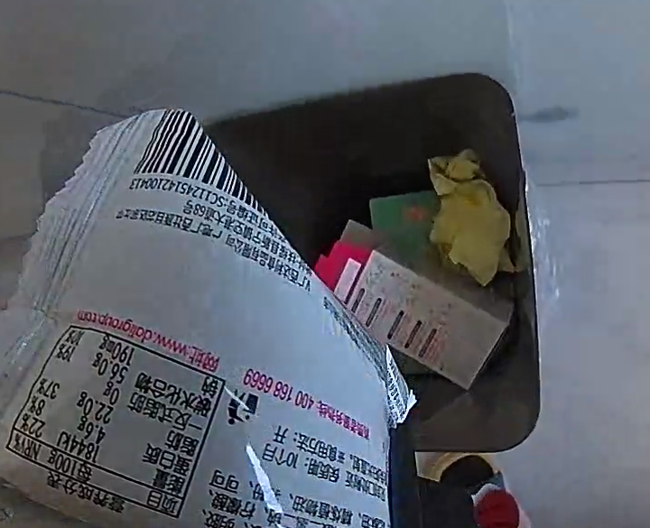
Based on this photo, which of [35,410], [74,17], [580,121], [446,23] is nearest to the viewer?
[35,410]

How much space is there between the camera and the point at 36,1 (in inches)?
6.34

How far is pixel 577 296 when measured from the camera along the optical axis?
0.59m

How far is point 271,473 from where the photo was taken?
0.07m

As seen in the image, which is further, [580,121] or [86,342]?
[580,121]

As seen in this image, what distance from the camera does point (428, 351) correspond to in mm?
383

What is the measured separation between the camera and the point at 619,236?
0.56m

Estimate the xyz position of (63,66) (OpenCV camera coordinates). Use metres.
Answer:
(-0.121, -0.092, 0.225)

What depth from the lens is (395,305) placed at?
387 millimetres

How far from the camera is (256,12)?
201 mm

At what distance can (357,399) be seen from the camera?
3.62 inches

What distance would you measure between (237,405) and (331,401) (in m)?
0.02

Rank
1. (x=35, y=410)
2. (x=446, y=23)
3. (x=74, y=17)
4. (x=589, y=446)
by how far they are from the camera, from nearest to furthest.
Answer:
(x=35, y=410) → (x=74, y=17) → (x=446, y=23) → (x=589, y=446)

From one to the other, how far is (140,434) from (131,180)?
3.9cm

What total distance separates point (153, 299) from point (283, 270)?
0.92 inches

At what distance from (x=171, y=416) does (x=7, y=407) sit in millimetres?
23

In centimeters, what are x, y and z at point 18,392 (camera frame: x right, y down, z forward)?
(-4.2, 1.6, 6.6)

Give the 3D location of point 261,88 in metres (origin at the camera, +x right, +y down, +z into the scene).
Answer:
(-0.036, -0.097, 0.295)

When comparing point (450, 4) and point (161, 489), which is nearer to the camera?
point (161, 489)

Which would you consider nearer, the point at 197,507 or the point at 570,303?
the point at 197,507

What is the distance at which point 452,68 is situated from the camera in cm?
27.0

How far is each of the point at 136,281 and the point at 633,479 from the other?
67.0cm

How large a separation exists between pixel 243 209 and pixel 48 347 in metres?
0.04
